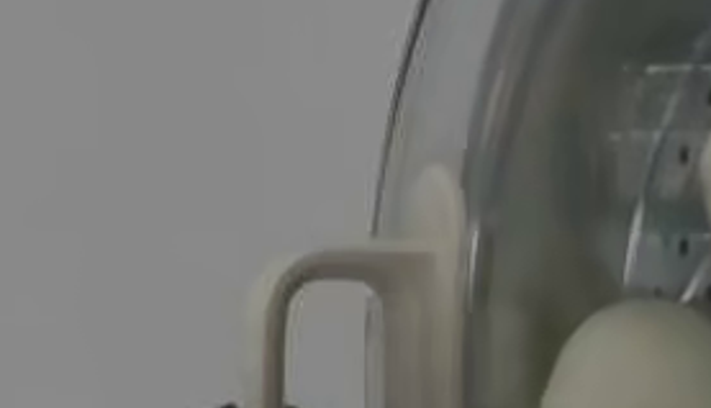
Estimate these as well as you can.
Input: What is the depth value of the point at (88, 406)?
Output: Roughly 54.2 centimetres
Input: In this image, is the point at (55, 373) over 100 centimetres away from the camera?
Output: No
Input: Estimate the true distance between the point at (24, 406) and the point at (55, 373).
Output: Roughly 3.0 centimetres
